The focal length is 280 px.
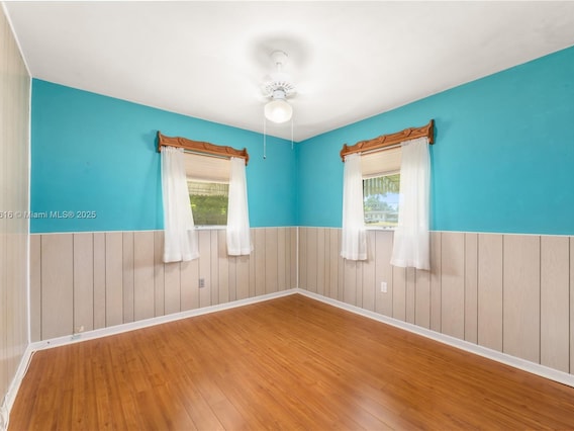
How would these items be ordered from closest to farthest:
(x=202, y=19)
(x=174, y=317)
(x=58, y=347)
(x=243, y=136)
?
(x=202, y=19), (x=58, y=347), (x=174, y=317), (x=243, y=136)

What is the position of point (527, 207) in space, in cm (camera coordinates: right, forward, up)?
(205, 234, 7)

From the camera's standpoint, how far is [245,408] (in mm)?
1897

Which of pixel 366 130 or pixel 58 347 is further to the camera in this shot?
pixel 366 130

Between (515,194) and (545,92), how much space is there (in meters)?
0.85

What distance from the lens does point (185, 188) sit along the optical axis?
3.48 metres

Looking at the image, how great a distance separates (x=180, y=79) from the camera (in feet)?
8.85

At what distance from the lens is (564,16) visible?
1820mm

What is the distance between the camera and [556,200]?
2194 millimetres

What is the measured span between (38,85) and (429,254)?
432 centimetres

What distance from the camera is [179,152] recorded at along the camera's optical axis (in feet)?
11.4

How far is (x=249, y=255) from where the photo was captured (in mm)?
4226

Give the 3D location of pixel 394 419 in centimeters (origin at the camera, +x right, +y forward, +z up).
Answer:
(69, 177, -131)

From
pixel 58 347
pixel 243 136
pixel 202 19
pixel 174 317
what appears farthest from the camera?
pixel 243 136

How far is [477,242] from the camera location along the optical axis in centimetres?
263

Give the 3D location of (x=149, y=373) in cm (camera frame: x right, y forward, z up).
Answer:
(-114, 231, -131)

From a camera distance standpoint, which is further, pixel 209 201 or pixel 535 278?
pixel 209 201

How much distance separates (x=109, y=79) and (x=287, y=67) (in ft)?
5.75

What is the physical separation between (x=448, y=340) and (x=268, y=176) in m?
3.19

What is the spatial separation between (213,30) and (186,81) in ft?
2.89

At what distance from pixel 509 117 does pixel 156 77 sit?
10.7 feet

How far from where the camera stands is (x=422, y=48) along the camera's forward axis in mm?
2161

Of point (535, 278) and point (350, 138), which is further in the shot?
point (350, 138)
